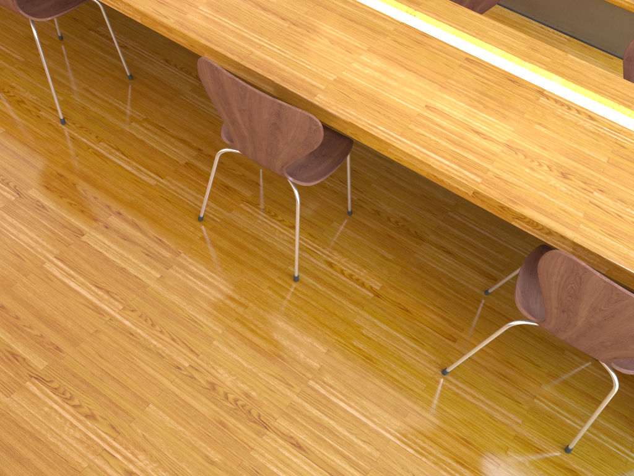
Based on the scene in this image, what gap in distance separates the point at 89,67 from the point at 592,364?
2261 mm

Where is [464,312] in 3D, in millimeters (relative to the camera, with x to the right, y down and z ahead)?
(501, 251, 1863)

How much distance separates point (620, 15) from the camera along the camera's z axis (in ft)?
11.0

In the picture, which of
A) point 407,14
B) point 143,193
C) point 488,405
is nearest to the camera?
point 488,405

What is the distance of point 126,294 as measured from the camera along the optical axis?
174 cm

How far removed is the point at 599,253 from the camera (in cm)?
129

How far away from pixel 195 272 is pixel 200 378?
368mm

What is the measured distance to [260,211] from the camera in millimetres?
2003

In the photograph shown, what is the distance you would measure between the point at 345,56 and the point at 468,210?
85 centimetres

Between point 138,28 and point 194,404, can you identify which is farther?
point 138,28

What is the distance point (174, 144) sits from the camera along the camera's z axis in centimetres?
214

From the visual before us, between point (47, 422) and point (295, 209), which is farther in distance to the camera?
point (295, 209)

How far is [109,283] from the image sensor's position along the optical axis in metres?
1.75

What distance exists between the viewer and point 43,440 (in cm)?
145

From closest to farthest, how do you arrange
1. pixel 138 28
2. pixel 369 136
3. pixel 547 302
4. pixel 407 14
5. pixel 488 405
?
pixel 547 302 < pixel 369 136 < pixel 488 405 < pixel 407 14 < pixel 138 28

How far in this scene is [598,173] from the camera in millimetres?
1456

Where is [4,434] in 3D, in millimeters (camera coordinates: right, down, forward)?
(-826, 519, 1449)

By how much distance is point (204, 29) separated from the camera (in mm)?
1602

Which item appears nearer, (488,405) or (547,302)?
(547,302)

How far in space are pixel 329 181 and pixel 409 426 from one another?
96cm

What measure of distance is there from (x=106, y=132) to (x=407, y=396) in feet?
4.88

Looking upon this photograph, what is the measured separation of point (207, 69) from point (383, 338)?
97 cm

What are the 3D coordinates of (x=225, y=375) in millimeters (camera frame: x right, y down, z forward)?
(-270, 407, 1622)
